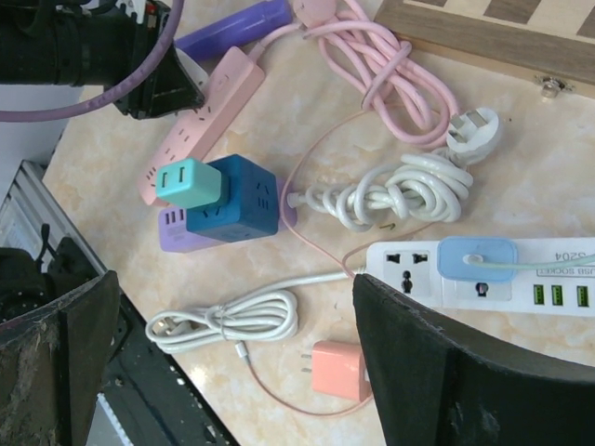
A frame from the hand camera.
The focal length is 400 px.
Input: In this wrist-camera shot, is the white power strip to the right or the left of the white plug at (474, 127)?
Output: right
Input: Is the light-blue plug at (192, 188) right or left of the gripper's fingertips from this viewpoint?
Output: left
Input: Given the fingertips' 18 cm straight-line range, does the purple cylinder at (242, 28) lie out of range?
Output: yes
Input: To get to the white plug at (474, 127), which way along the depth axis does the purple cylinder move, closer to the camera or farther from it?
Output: closer
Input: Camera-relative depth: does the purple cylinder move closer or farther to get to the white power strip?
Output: closer
